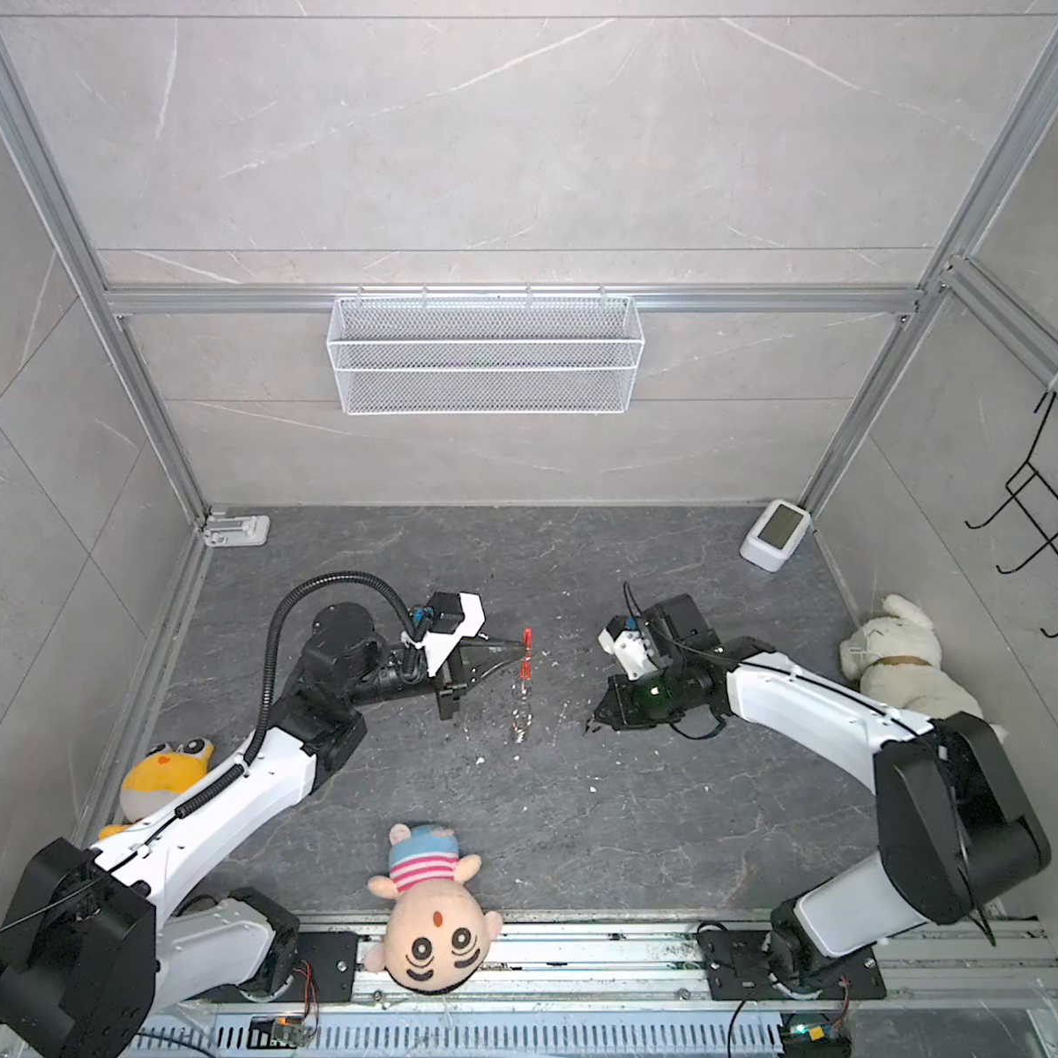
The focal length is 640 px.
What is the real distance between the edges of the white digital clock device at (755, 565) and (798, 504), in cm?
16.2
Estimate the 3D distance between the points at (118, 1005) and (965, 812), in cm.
61.0
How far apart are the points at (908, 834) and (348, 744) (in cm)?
45.7
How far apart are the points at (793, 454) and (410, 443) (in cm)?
70.5
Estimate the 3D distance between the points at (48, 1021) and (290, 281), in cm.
87.0
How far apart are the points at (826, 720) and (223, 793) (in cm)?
49.8
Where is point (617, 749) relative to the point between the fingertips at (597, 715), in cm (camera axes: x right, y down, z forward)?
3.4, 5.6, 2.8
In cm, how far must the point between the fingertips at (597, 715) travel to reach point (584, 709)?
7.3
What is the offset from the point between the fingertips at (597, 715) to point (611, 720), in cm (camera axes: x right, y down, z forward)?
0.0, -1.5, -9.2
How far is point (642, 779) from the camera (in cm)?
89.7
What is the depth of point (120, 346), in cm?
97.3
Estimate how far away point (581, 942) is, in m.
0.776
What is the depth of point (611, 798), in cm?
88.2
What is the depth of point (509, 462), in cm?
119.5
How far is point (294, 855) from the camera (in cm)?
83.4
